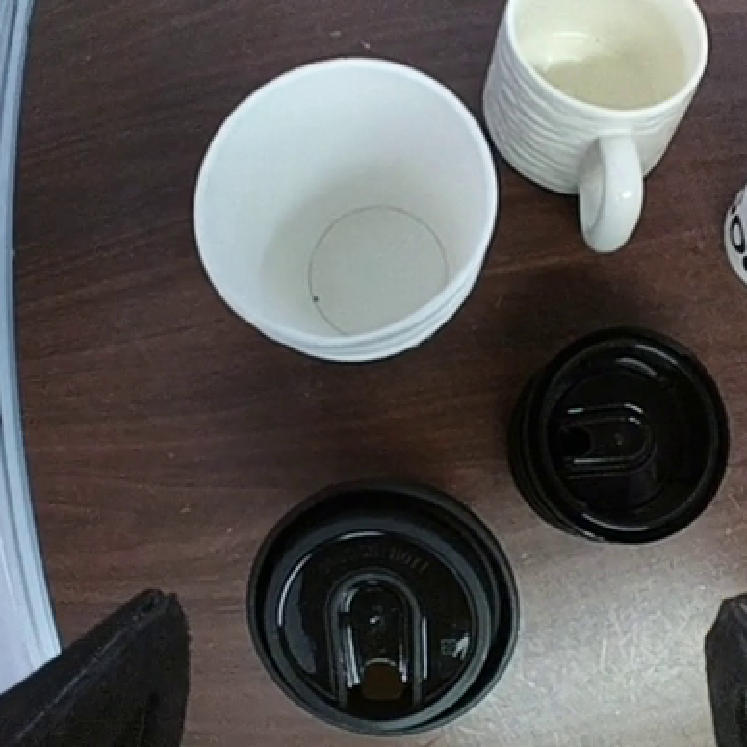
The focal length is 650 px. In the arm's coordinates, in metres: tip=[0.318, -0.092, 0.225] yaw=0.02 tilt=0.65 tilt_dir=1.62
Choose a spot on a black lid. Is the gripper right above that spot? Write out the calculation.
Black lid: at (384, 607)
Spot straight below the gripper: (455, 547)
Gap right in the image: about -0.021 m
Gap up in the image: about -0.019 m
Image right, in the arm's axes = (cos(yaw), sin(yaw)) = (cos(0.02), sin(0.02)) = (1.000, 0.020)
Image up, in the arm's axes = (-sin(yaw), cos(yaw)) = (-0.020, 1.000)
Move = gap right * image right + gap up * image up = -0.021 * (1.000, 0.020) + (-0.019) * (-0.020, 1.000) = (-0.021, -0.019) m
Goal = tip + move = (0.318, -0.092) + (-0.021, -0.019) = (0.297, -0.111) m
Distance to move = sqrt((-0.021)^2 + (-0.019)^2) = 0.028 m
Lined up (within 0.02 m)? 0.028 >= 0.02, so no
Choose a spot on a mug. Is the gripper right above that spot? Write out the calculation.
Mug: at (599, 62)
Spot straight below the gripper: (455, 547)
Gap right in the image: about 0.077 m
Gap up in the image: about 0.230 m
Image right, in the arm's axes = (cos(yaw), sin(yaw)) = (cos(0.02), sin(0.02)) = (1.000, 0.020)
Image up, in the arm's axes = (-sin(yaw), cos(yaw)) = (-0.020, 1.000)
Move = gap right * image right + gap up * image up = 0.077 * (1.000, 0.020) + 0.230 * (-0.020, 1.000) = (0.072, 0.232) m
Goal = tip + move = (0.318, -0.092) + (0.072, 0.232) = (0.390, 0.140) m
Distance to move = sqrt(0.072^2 + 0.232^2) = 0.243 m
Lined up (within 0.02 m)? 0.243 >= 0.02, so no
